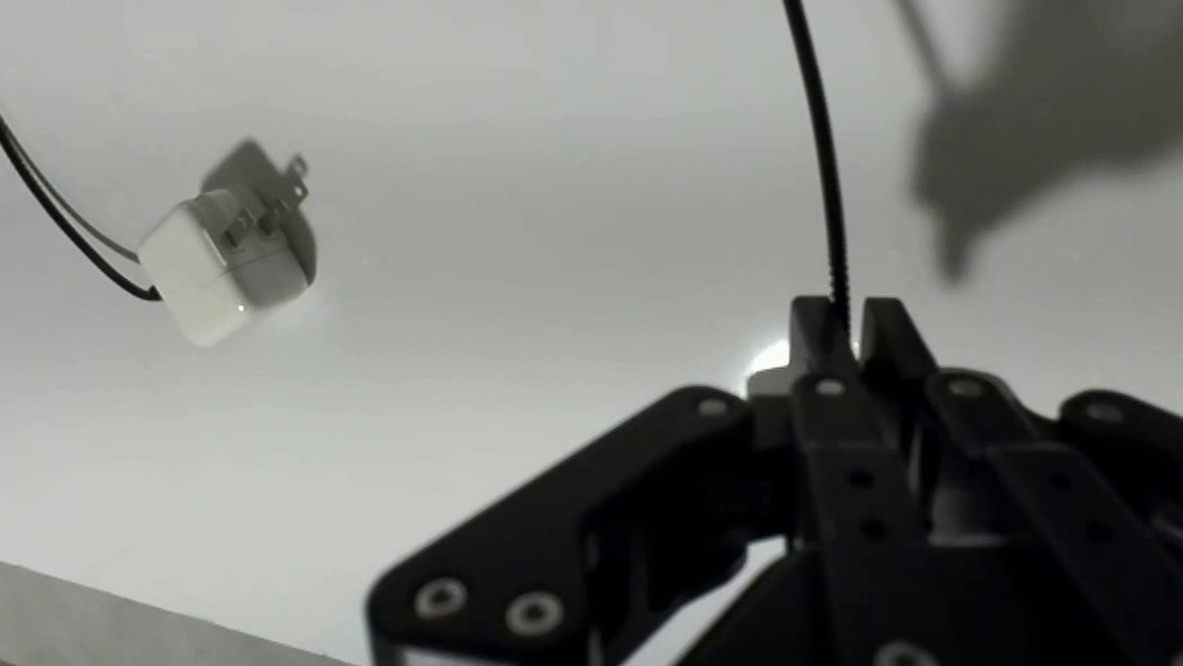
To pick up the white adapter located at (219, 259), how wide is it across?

~50mm

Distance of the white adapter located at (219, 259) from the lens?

~278mm

